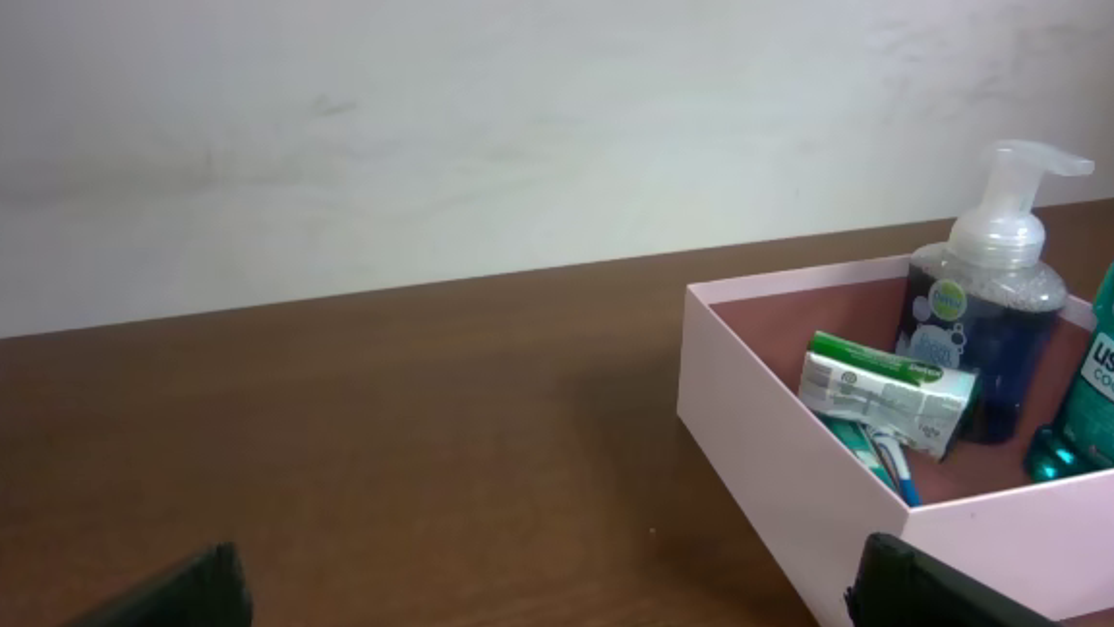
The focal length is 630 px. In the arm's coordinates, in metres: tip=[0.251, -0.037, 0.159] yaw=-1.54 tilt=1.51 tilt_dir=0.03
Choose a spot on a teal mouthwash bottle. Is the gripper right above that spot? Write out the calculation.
Teal mouthwash bottle: pixel (1111, 432)
Going straight down, the gripper lands: below the picture
Offset right in the picture ≈ 0.249 m
Offset up in the picture ≈ 0.162 m
Picture right, in the arm's axes = (cos(yaw), sin(yaw)) = (cos(-1.54), sin(-1.54)) = (0.031, -1.000)
Picture up, in the arm's axes = (-sin(yaw), cos(yaw)) = (1.000, 0.031)
Move = offset right × picture right + offset up × picture up = 0.249 × (0.031, -1.000) + 0.162 × (1.000, 0.031) = (0.170, -0.244) m
Target = tip + move = (0.251, -0.037) + (0.170, -0.244) = (0.421, -0.281) m
Distance to move = √(0.170² + (-0.244)²) = 0.297 m
Lined up (within 0.02 m)? 0.297 ≥ 0.02, so no
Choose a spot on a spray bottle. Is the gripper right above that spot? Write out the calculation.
Spray bottle: pixel (987, 297)
Going straight down, the gripper lands: below the picture
Offset right in the picture ≈ 0.227 m
Offset up in the picture ≈ 0.239 m
Picture right, in the arm's axes = (cos(yaw), sin(yaw)) = (cos(-1.54), sin(-1.54)) = (0.031, -1.000)
Picture up, in the arm's axes = (-sin(yaw), cos(yaw)) = (1.000, 0.031)
Move = offset right × picture right + offset up × picture up = 0.227 × (0.031, -1.000) + 0.239 × (1.000, 0.031) = (0.246, -0.220) m
Target = tip + move = (0.251, -0.037) + (0.246, -0.220) = (0.497, -0.257) m
Distance to move = √(0.246² + (-0.220)²) = 0.330 m
Lined up (within 0.02 m)? 0.330 ≥ 0.02, so no
